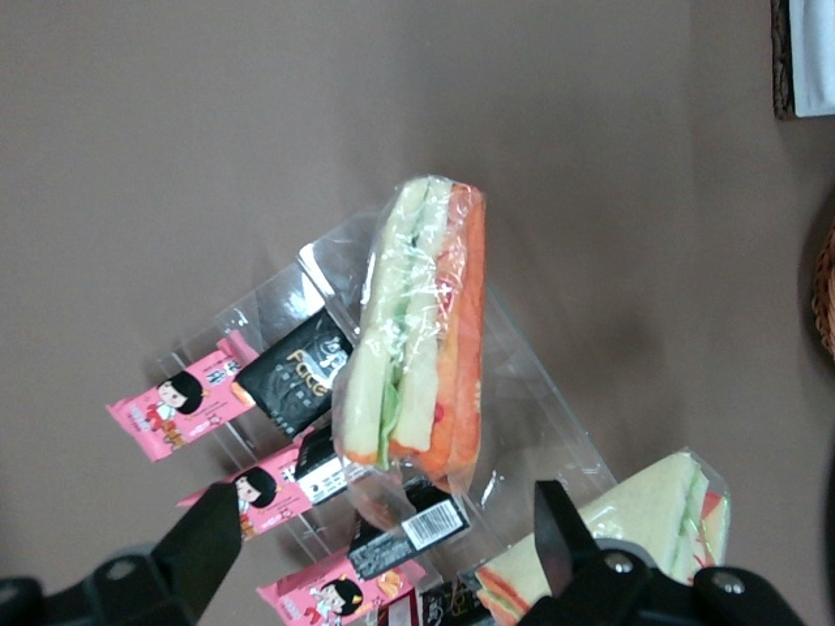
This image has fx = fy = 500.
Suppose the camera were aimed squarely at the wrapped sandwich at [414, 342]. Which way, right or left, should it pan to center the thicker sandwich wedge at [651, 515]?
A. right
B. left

A.

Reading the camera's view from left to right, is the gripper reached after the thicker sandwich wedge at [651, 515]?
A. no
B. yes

A.

